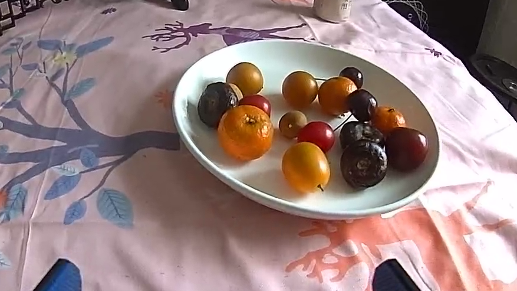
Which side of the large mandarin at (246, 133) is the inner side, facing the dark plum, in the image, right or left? right
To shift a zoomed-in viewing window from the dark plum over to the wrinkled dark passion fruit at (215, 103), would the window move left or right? left
